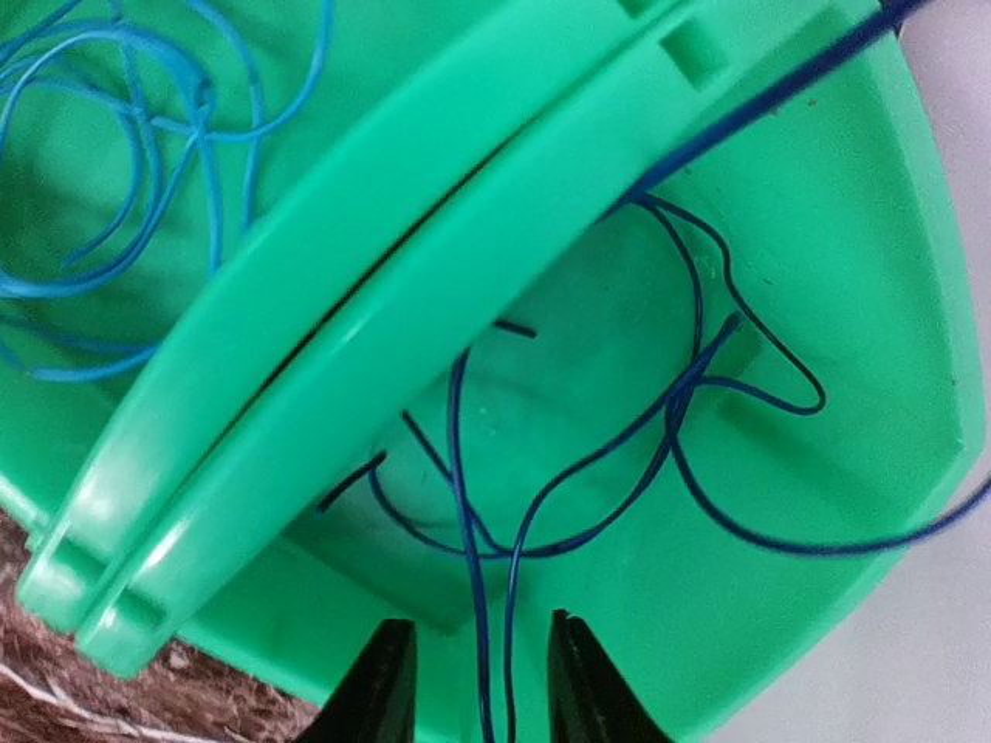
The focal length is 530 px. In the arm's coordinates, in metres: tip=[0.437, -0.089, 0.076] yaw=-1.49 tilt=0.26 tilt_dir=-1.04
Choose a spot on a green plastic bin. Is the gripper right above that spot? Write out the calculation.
Green plastic bin: at (456, 158)
Where the gripper would land: (435, 497)
Gap right in the picture ≈ -0.007 m, ignoring height (the point only appears right of the landing spot because of the viewpoint)
Gap up in the picture ≈ 0.083 m
Picture right, in the arm's axes = (cos(yaw), sin(yaw)) = (cos(-1.49), sin(-1.49)) = (0.081, -0.997)
Picture up, in the arm's axes = (-sin(yaw), cos(yaw)) = (0.997, 0.081)
Move = gap right × picture right + gap up × picture up = -0.007 × (0.081, -0.997) + 0.083 × (0.997, 0.081) = (0.082, 0.014) m
Target = tip + move = (0.437, -0.089) + (0.082, 0.014) = (0.519, -0.075) m
Length of the move = √(0.082² + 0.014²) = 0.083 m
Lined up (within 0.02 m)? 0.083 ≥ 0.02, so no
